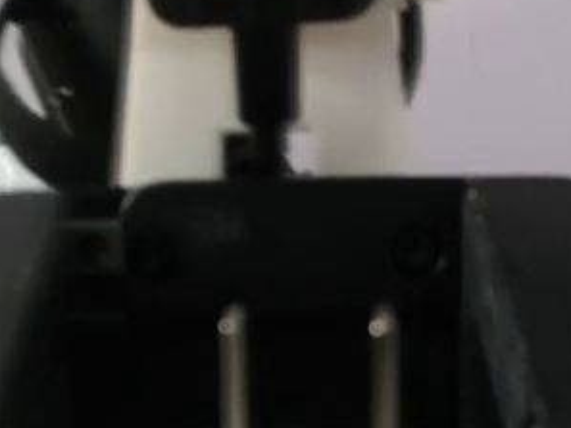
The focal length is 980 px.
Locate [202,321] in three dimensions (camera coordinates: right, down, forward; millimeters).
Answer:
(-13, 16, 150)

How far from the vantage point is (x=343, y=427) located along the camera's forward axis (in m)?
0.154

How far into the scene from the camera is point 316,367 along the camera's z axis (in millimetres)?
151

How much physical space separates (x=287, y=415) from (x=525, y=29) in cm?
64.0

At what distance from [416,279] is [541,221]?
2.4cm

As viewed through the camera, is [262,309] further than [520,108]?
No

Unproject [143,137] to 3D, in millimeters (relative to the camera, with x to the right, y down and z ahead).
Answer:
(-31, -17, 213)

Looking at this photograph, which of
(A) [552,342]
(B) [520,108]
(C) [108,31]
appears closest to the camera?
(A) [552,342]

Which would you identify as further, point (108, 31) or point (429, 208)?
point (108, 31)

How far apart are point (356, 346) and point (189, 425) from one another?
0.093ft

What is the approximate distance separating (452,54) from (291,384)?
62.4 cm

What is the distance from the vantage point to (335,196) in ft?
0.479

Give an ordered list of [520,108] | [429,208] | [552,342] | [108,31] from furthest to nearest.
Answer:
[520,108], [108,31], [429,208], [552,342]

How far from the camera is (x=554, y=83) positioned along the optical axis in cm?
75.0

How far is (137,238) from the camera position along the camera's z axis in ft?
0.485

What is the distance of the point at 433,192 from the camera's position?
145mm

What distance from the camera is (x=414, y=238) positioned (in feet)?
0.481

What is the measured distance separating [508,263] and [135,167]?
112 mm

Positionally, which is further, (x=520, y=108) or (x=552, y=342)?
(x=520, y=108)

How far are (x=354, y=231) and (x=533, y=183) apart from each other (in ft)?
0.090

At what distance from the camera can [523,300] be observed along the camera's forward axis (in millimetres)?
112

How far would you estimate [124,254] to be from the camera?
0.484 ft

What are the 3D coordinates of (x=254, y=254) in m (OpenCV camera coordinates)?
(-0.005, 0.006, 0.148)
